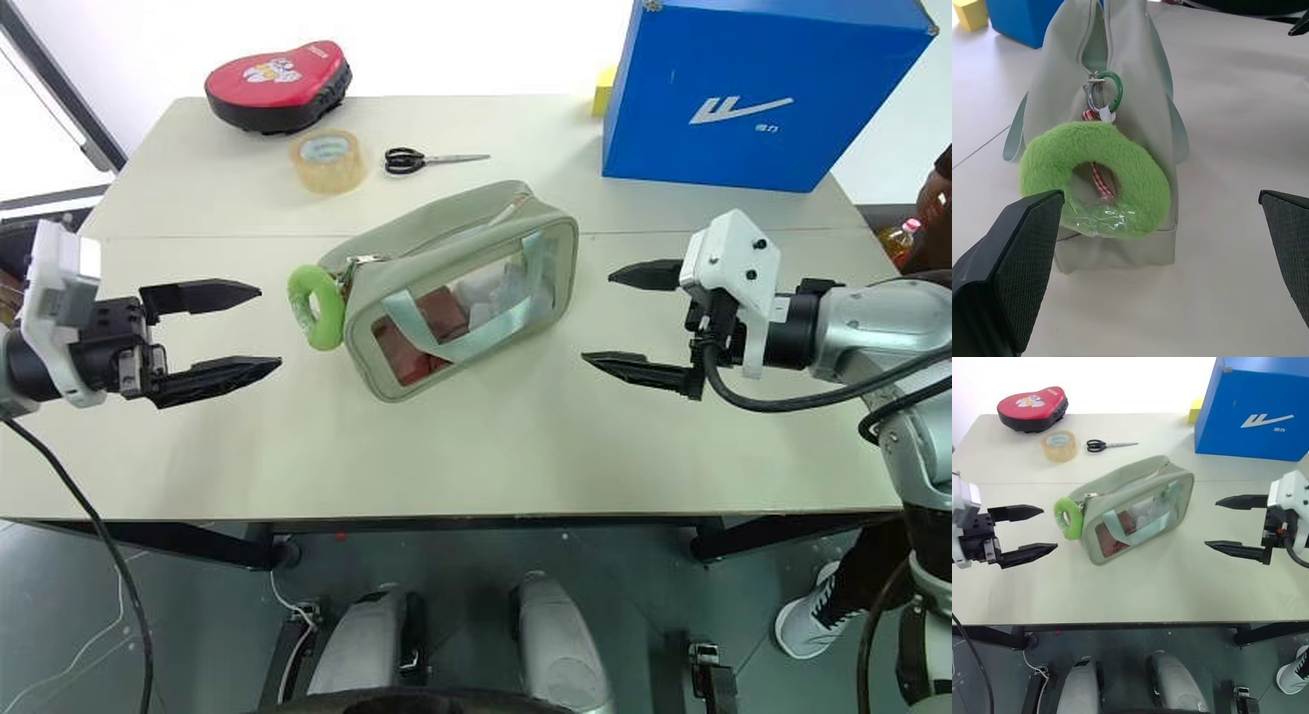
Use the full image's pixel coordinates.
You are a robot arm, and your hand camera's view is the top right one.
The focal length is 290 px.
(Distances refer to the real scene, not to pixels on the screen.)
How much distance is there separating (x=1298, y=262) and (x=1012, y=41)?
2.096 feet

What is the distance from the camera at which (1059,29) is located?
21.0 cm

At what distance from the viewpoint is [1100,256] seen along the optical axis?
0.23m

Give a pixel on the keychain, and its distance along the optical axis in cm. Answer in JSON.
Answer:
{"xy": [1095, 179], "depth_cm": 16.2}

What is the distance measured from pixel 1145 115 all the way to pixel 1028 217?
0.10 meters

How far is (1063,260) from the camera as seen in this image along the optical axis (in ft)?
0.75

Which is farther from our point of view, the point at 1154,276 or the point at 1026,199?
the point at 1154,276

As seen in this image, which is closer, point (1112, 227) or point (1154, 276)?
point (1112, 227)

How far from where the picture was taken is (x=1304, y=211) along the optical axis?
2.96 inches

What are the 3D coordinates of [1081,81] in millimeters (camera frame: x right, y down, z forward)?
(-30, -59, 179)

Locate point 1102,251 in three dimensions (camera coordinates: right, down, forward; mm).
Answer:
(-21, 57, 225)

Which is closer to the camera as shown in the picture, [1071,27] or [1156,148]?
[1156,148]

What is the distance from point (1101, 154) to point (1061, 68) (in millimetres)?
70

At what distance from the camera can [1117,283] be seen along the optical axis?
0.766 ft

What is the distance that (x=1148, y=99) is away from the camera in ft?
0.54

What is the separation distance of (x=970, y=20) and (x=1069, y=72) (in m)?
0.57

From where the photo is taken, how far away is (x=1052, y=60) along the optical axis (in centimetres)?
18.4

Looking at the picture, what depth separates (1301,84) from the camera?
46.7cm
